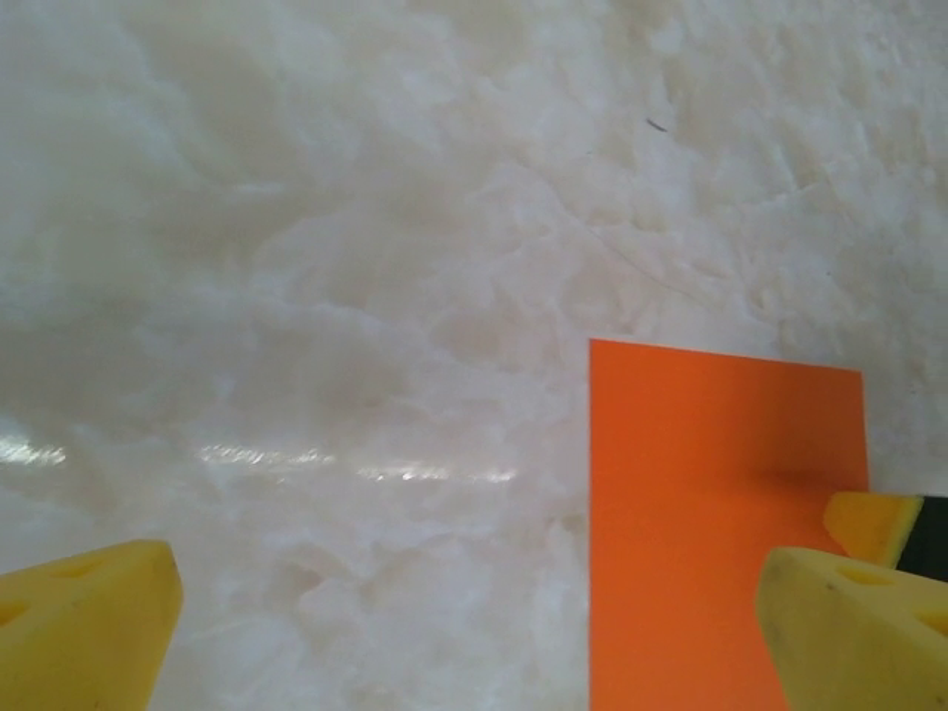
Work out how far left or right the sheet located at (x=696, y=505) is from the claw.
(A) right 0.092 m
(B) left 0.092 m
A
how much further does the gripper need to advance to be level with the sheet located at (x=696, y=505)
(A) 0.012 m
(B) 0.054 m
(C) 0.025 m
(D) 0.116 m
D
